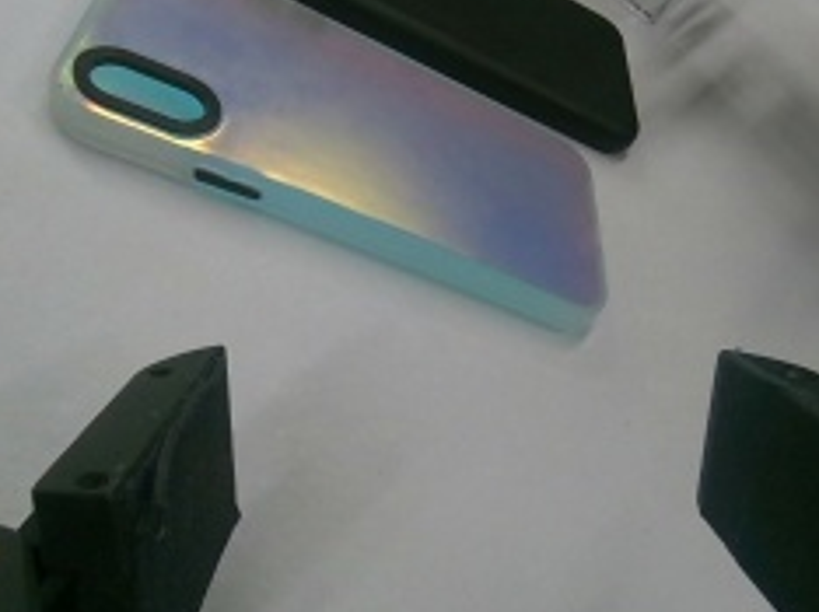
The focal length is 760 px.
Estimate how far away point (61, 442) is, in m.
0.14
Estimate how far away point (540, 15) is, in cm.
27.9
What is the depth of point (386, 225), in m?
0.19
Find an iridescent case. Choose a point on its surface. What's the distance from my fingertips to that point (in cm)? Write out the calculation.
Where the fingertips would meet: at (459, 405), depth: about 11.2 cm
Iridescent case: at (218, 85), depth: about 18.4 cm
Forward = object depth - fingertip depth = 18.4 - 11.2 = 7.2 cm
Right of the fingertips: about -5.2 cm
Down from the fingertips: about -7.6 cm
Total distance = sqrt(forward^2 + right^2 + down^2) = sqrt(7.2^2 + (-5.2)^2 + (-7.6)^2) = 11.7 cm
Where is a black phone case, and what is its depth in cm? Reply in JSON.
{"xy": [488, 26], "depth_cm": 25.8}
